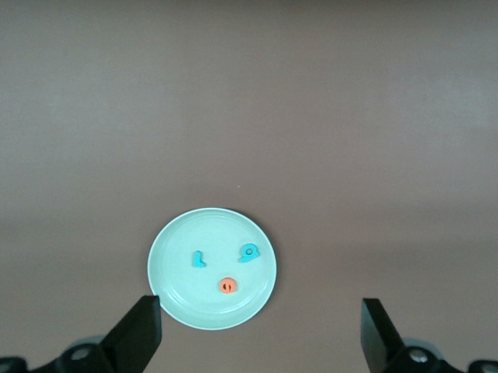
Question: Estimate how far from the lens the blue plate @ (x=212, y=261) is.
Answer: 55.3 cm

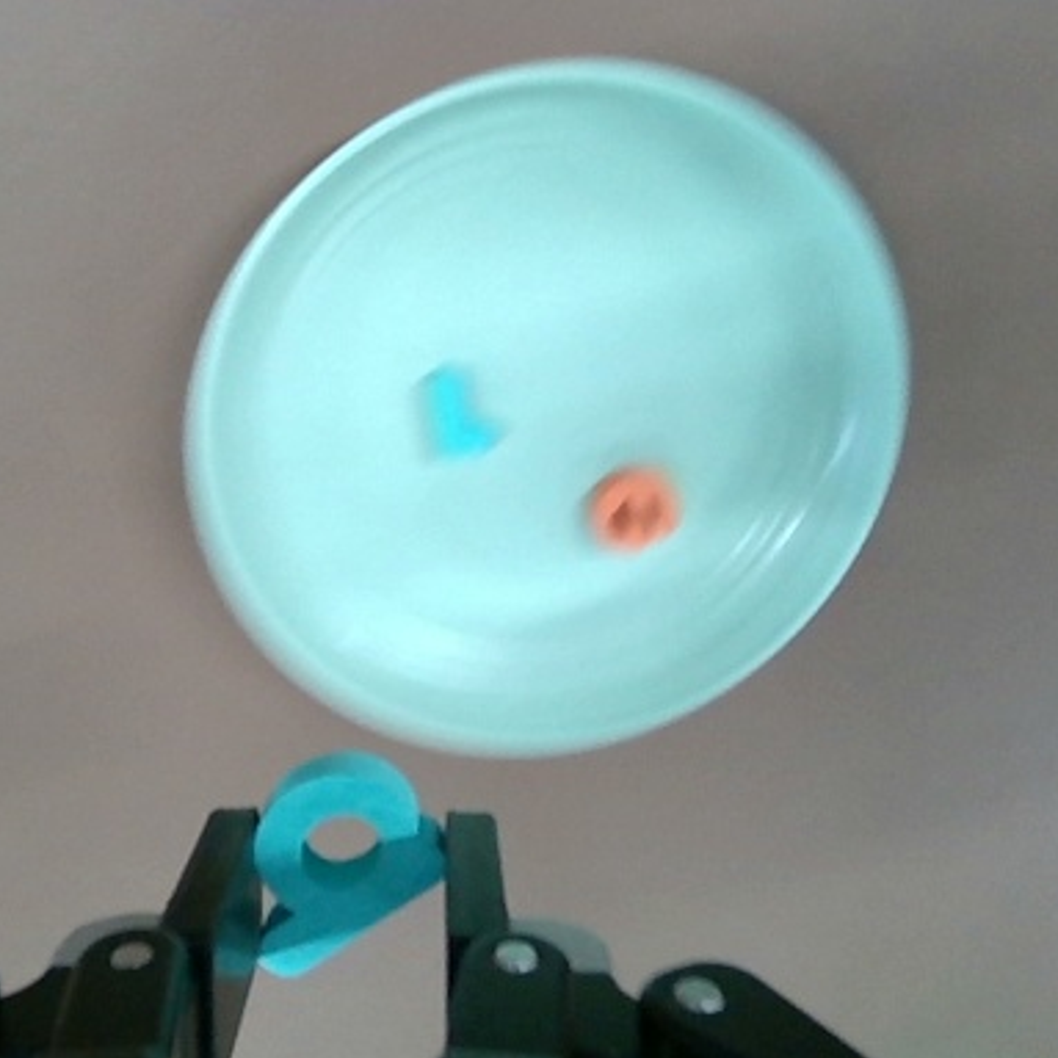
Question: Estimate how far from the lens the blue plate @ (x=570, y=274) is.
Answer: 29.8 cm

